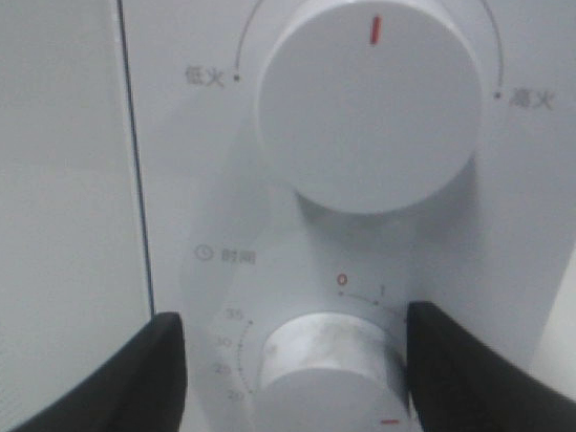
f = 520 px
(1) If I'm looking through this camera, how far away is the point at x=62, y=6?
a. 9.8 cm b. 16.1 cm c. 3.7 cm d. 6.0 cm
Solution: a
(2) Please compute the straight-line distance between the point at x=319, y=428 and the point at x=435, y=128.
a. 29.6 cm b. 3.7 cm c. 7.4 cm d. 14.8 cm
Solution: c
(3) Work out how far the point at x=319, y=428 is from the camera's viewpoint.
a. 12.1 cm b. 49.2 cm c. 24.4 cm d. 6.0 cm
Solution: a
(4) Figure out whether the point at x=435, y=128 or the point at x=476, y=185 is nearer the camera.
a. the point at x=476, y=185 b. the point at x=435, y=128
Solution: b
